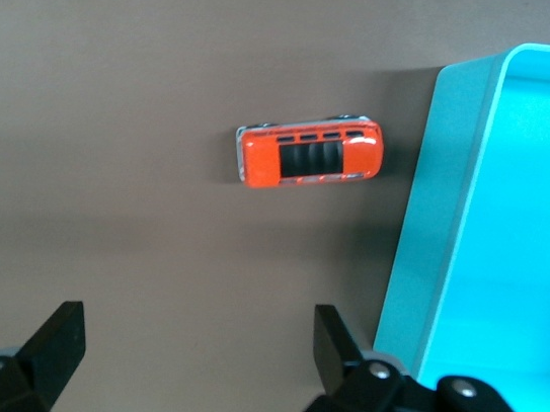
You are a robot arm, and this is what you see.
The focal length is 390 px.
| tool tip to the blue box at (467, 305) | 0.352m |
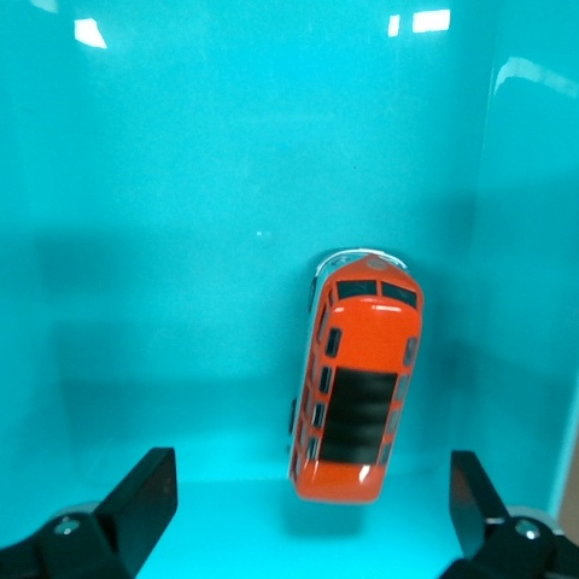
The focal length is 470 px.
| tool tip to the blue box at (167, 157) | 0.147m |
